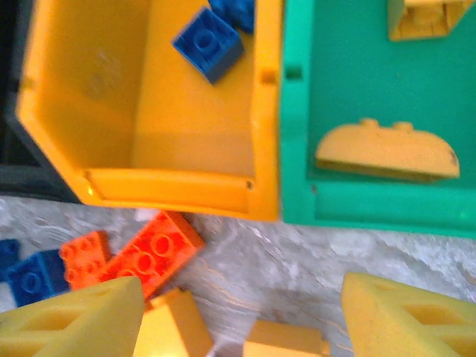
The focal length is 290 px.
more distant of the small blue brick at pixel 210,44 / the yellow-orange bin at pixel 134,129:
the yellow-orange bin
the small blue brick at pixel 210,44 aperture needed:
3.6 cm
